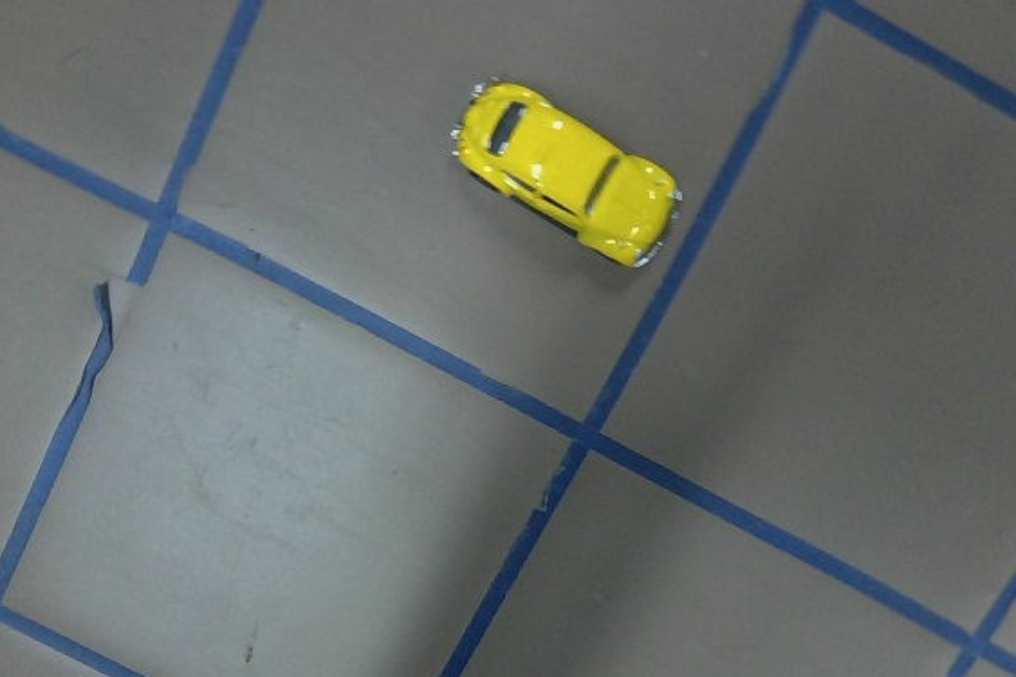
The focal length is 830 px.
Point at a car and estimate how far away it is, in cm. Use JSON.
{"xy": [567, 172], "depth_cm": 37.7}
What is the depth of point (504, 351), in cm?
41.5
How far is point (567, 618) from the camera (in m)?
0.441
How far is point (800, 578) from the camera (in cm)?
43.3
